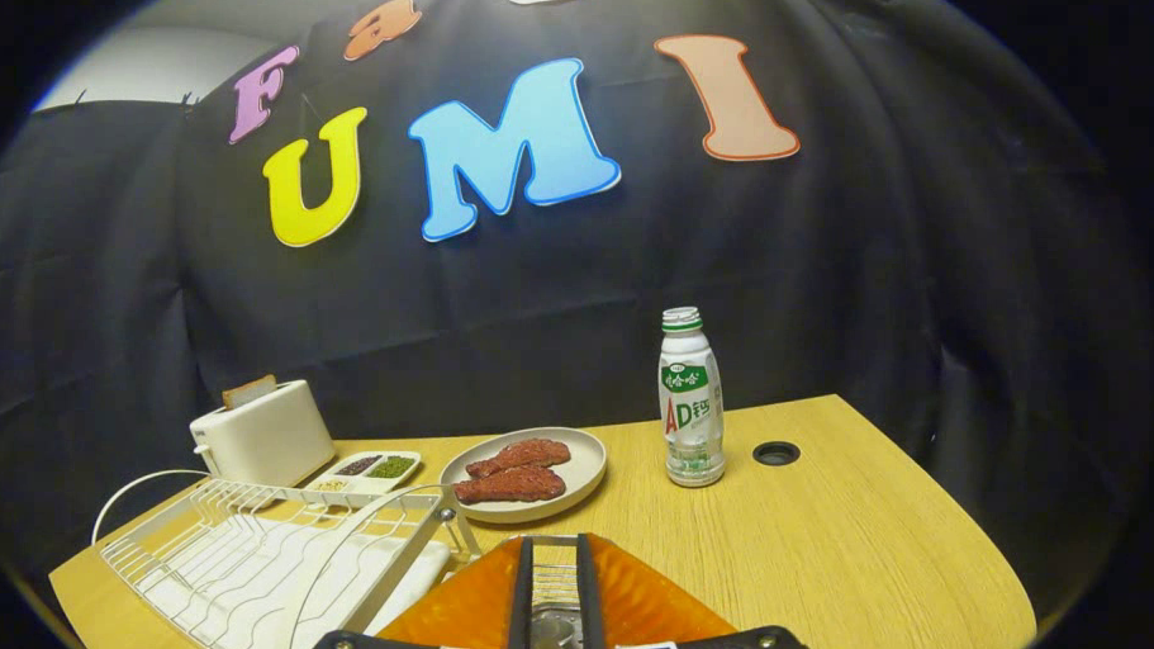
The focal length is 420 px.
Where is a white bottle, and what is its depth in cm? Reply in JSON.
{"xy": [691, 398], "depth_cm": 35.3}
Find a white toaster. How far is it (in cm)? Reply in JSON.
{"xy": [264, 430], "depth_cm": 49.5}
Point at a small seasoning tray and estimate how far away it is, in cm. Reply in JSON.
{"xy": [371, 468], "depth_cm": 55.2}
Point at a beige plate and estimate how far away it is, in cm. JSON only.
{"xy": [584, 451], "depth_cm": 49.7}
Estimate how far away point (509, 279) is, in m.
0.595
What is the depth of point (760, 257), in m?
0.495
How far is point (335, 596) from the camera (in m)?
0.270
